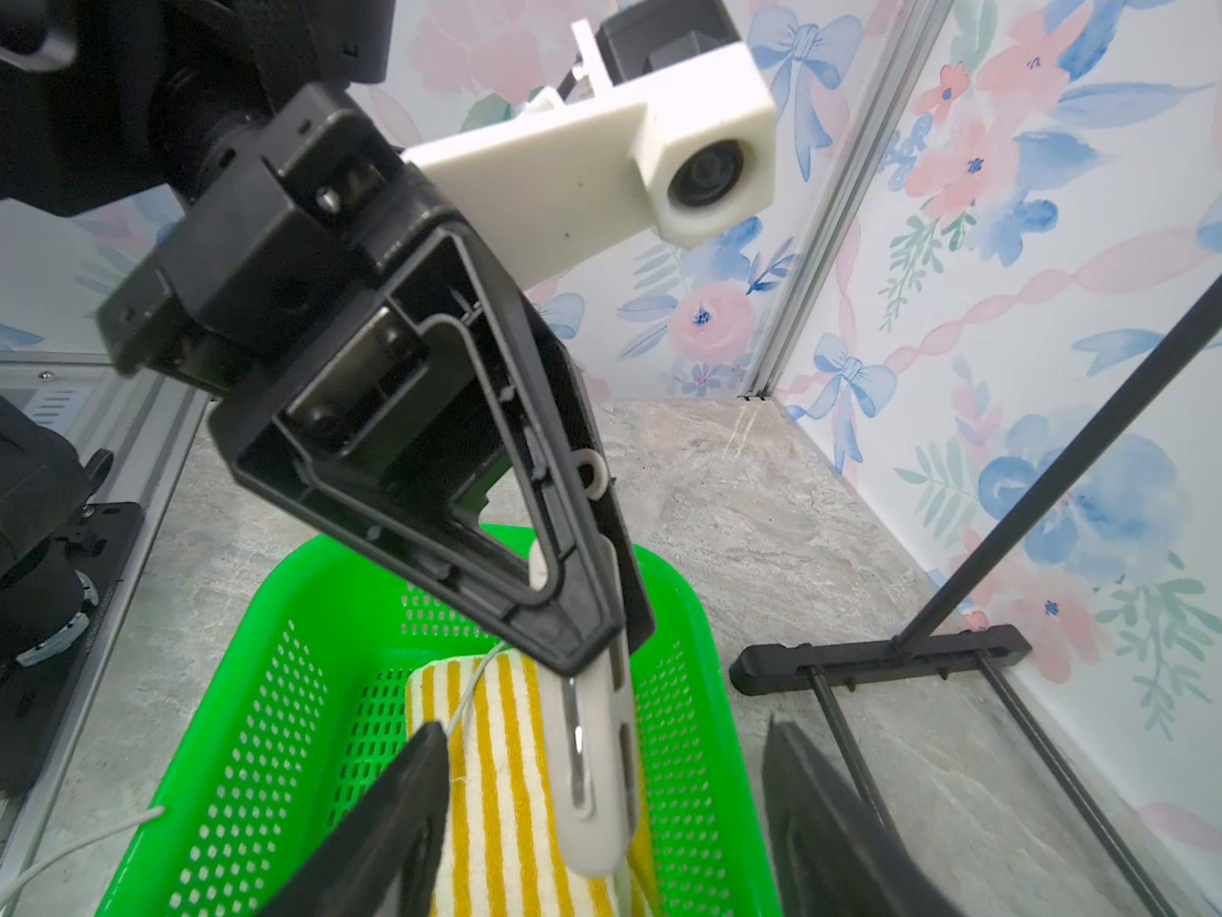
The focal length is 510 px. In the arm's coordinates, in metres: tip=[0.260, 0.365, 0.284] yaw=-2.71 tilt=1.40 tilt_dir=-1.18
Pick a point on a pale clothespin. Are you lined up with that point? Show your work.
Pale clothespin: pixel (600, 782)
Where the gripper would land if lowered straight down: (622, 752)
Error right in the image ≈ -0.003 m
Error up in the image ≈ -0.004 m
Image right, in the arm's axes = (cos(yaw), sin(yaw)) = (cos(-2.71), sin(-2.71)) = (-0.908, -0.418)
Image up, in the arm's axes = (-sin(yaw), cos(yaw)) = (0.418, -0.908)
Move = error right × image right + error up × image up = -0.003 × (-0.908, -0.418) + (-0.004) × (0.418, -0.908) = (0.001, 0.005) m
Target = tip + move = (0.260, 0.365) + (0.001, 0.005) = (0.261, 0.370) m
Distance to move = √(0.001² + 0.005²) = 0.005 m
Lined up (within 0.02 m)? 0.005 < 0.02, so yes
